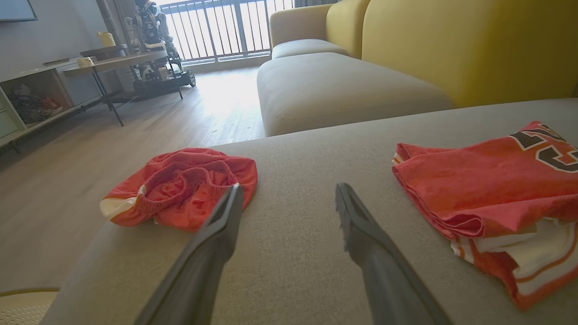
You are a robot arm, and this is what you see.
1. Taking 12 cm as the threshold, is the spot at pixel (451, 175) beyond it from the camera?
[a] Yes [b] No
[a] Yes
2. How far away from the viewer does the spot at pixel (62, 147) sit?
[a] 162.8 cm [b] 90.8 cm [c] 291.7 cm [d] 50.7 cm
[a] 162.8 cm
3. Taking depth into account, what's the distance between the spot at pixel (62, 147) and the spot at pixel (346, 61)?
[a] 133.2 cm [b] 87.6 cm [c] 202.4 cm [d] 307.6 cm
[c] 202.4 cm
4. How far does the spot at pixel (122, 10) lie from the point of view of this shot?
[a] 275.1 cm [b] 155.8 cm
[a] 275.1 cm
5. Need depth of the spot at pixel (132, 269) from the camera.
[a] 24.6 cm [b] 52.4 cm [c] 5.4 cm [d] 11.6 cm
[a] 24.6 cm
